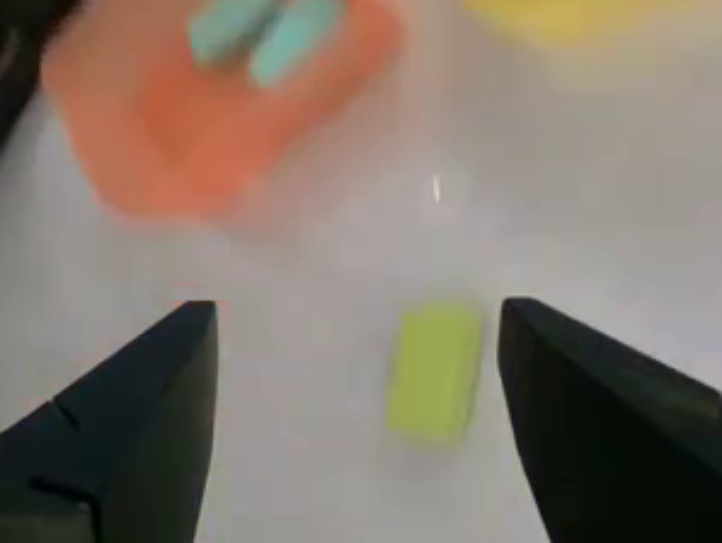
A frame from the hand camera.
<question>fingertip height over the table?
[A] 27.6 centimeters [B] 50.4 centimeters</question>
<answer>A</answer>
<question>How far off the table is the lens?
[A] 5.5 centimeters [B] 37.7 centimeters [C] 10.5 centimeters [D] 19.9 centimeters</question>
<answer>B</answer>
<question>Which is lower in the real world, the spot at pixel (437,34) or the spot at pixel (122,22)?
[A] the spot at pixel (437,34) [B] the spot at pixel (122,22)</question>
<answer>A</answer>
